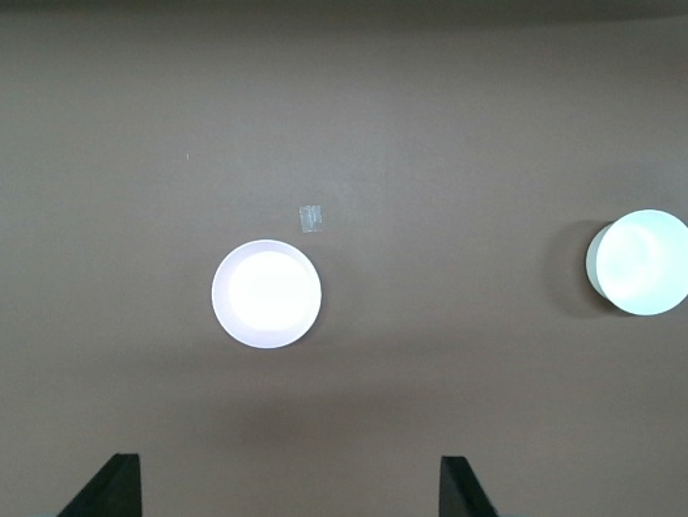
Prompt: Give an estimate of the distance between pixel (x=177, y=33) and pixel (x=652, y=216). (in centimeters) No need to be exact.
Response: 58 cm.

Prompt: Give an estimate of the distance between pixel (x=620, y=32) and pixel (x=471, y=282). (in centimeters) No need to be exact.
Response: 35 cm.

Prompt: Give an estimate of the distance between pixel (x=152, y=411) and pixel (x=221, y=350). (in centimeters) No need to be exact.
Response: 11 cm.

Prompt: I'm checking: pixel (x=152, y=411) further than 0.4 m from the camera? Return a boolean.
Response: True

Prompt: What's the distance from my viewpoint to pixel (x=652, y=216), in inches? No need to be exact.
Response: 23 in.

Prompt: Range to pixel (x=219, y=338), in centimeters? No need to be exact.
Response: 59 cm.

